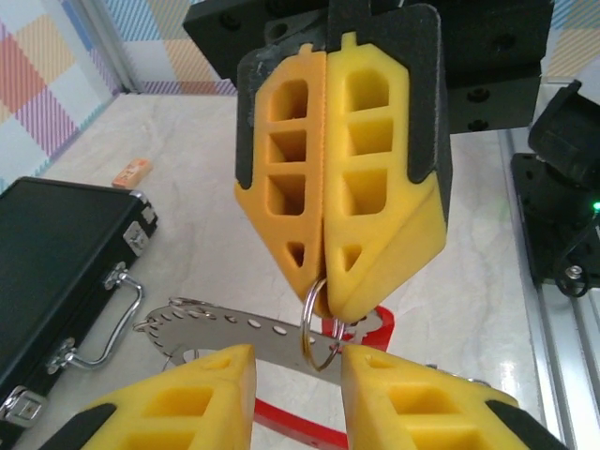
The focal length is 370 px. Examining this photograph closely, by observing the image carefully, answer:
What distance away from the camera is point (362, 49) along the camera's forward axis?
8.5 cm

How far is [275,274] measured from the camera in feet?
1.39

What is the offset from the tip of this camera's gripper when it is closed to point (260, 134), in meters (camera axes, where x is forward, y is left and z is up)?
(0.001, 0.010, 0.058)

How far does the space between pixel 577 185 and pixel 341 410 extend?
1.023 feet

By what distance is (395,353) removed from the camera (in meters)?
0.35

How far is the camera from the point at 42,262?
39.0cm

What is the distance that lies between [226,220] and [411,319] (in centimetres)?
25.9

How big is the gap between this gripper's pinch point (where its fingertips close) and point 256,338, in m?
0.03

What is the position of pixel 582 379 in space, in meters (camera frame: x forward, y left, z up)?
(0.314, -0.248, -0.132)

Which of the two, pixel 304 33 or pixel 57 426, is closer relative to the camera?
pixel 304 33

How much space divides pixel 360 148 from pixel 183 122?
0.63m

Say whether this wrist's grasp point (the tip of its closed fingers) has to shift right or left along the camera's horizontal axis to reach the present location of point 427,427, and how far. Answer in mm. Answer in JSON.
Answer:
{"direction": "right", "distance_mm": 20}

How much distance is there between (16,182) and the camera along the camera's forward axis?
48.8 cm

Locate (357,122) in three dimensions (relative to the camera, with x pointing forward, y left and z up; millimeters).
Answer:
(83, -14, 23)

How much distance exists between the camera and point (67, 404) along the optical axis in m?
0.35

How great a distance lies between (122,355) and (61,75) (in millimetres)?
565

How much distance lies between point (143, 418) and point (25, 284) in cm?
40.1

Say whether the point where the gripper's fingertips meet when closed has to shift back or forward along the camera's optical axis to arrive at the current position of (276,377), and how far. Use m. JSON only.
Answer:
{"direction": "forward", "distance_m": 0.255}

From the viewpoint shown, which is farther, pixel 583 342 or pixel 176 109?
pixel 176 109

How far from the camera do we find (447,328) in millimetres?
358

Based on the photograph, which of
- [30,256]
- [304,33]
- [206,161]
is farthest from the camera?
[206,161]

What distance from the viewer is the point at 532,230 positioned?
1.340 feet

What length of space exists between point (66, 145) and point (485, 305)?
0.74 meters

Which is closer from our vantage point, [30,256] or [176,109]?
[30,256]

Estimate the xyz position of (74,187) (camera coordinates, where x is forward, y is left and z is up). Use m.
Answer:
(0.469, 0.282, 0.050)

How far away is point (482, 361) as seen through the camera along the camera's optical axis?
334 mm

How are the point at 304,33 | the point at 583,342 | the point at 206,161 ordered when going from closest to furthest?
the point at 304,33
the point at 583,342
the point at 206,161
